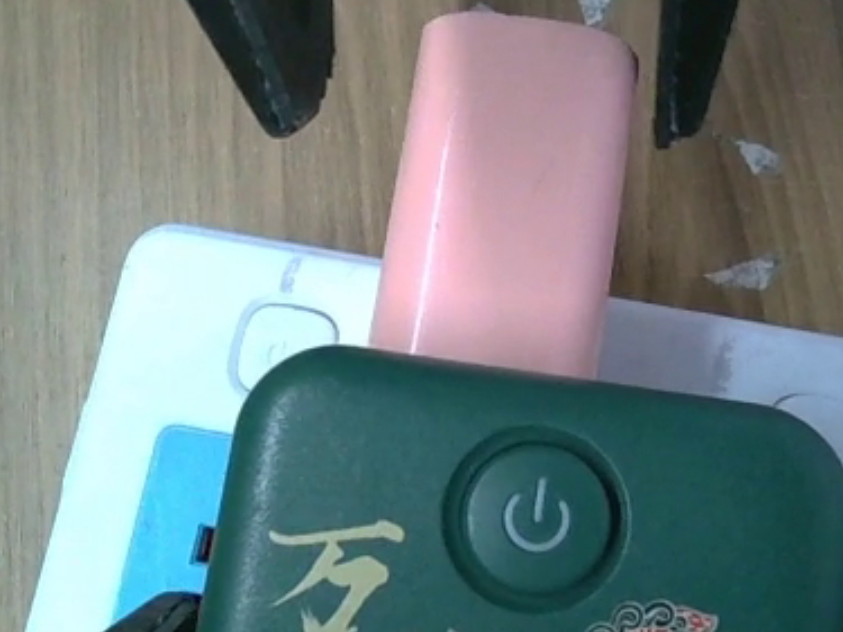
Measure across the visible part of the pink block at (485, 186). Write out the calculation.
Physical size ≈ 2.6 cm
Edges: (399, 173), (618, 208)
Size in pixels = √((618 - 399)² + (208 - 173)²) = 222 px
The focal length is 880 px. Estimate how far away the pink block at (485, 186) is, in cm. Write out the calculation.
Depth = focal length × physical size / size in pixels = 880 × 2.6 / 222 = 10.3 cm
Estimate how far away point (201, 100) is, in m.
0.18
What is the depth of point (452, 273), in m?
0.10
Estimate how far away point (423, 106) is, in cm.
10.2
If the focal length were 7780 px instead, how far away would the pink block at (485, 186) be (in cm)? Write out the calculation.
Depth = focal length × physical size / size in pixels = 7780 × 2.6 / 222 = 91.1 cm
